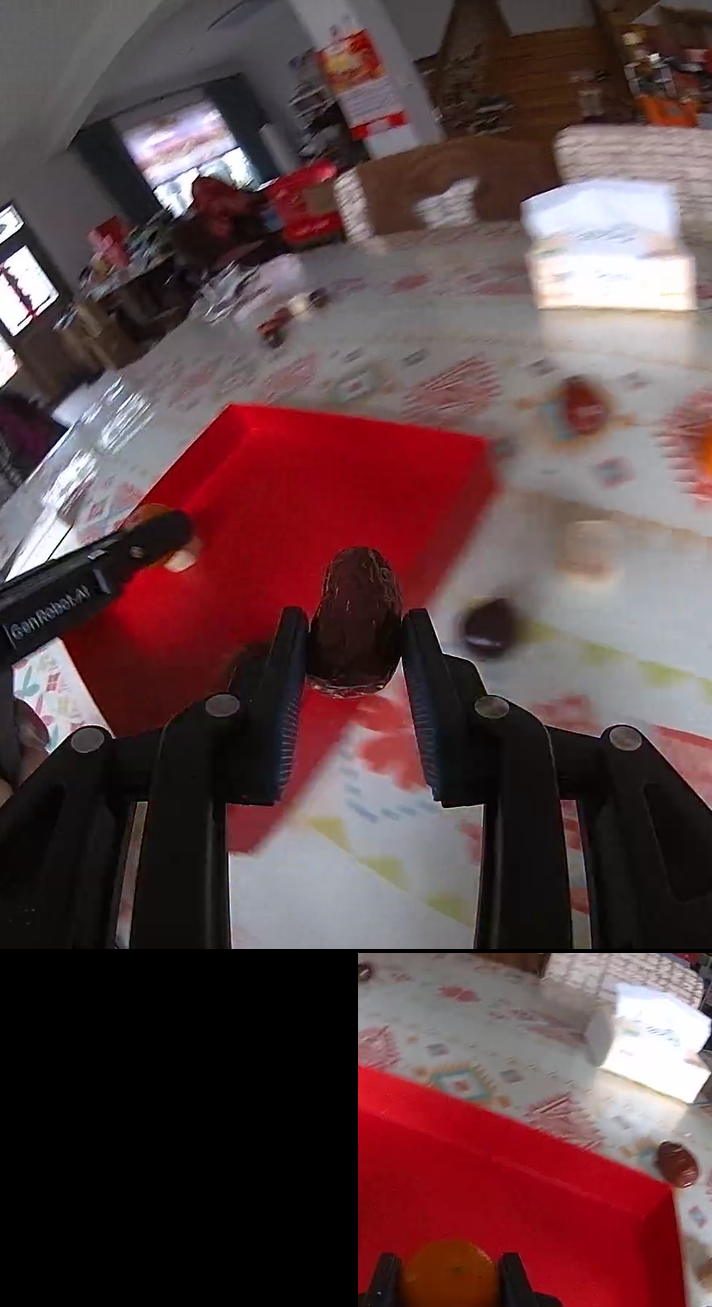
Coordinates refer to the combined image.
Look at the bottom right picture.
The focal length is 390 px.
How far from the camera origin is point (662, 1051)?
421 millimetres

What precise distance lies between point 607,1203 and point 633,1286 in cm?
6.3

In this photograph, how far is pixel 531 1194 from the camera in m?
0.241

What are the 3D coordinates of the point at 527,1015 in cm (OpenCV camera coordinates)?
(-0.6, -15.0, 49.0)

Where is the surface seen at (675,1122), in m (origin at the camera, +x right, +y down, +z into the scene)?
(0.160, -0.011, 0.415)

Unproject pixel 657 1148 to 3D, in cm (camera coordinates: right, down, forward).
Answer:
(11.8, 1.5, 35.5)

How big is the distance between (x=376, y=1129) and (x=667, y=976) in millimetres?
889

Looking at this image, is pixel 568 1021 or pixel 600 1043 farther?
pixel 568 1021

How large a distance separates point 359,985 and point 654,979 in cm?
73.8

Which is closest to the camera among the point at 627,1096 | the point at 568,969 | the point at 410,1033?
the point at 410,1033

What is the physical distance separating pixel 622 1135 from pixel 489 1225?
17.9cm

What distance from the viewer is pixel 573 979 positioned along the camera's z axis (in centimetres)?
87.7

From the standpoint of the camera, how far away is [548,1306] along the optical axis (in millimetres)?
93

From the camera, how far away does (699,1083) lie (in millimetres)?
447

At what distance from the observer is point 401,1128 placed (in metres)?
0.240

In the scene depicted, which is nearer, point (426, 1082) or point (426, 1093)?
point (426, 1093)

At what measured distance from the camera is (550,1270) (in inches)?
8.00

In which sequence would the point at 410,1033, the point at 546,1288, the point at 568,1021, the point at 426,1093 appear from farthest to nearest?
the point at 568,1021 > the point at 410,1033 > the point at 426,1093 > the point at 546,1288

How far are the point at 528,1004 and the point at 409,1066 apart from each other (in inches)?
10.54

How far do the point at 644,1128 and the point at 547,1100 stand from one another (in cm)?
10.6

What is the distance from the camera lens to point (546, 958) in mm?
868

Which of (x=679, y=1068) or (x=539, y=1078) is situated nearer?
(x=539, y=1078)

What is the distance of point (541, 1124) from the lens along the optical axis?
1.017 feet
